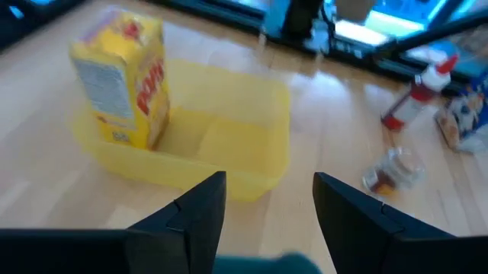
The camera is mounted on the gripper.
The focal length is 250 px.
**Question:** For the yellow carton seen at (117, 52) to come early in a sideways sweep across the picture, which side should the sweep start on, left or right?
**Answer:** Left.

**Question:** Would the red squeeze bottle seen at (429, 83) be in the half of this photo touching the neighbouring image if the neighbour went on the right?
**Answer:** Yes.

